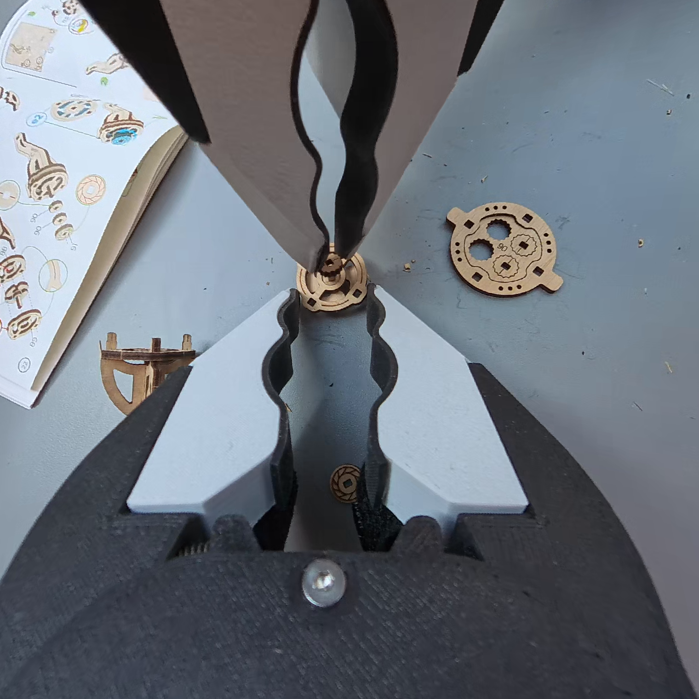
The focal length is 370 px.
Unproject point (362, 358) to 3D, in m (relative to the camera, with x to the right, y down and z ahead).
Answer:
(0.005, 0.002, 0.150)

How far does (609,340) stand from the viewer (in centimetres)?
14.4

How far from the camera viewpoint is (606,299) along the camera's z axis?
0.482 feet

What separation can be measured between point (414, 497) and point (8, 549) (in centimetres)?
16.9

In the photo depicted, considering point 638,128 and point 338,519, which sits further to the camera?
point 638,128

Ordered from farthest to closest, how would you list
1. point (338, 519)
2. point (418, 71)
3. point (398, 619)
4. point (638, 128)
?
1. point (638, 128)
2. point (338, 519)
3. point (418, 71)
4. point (398, 619)

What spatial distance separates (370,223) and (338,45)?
1.92 inches

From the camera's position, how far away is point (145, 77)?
2.29 inches

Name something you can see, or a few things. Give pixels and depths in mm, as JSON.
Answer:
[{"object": "flat holed plate", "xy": [502, 248], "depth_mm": 151}, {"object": "round wooden disc", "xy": [331, 282], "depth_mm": 148}, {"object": "grey table", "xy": [610, 122], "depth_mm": 163}, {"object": "open booklet", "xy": [14, 188], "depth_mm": 163}]

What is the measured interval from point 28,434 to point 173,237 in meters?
0.10

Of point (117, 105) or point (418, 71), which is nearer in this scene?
point (418, 71)

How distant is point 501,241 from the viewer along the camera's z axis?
0.498 ft

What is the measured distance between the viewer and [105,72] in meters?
0.19

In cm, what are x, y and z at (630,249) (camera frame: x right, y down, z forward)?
(11.2, -4.1, 15.0)

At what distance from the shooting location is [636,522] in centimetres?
13.1

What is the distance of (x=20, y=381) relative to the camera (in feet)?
0.50

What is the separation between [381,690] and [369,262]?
0.450ft

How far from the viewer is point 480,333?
148 millimetres
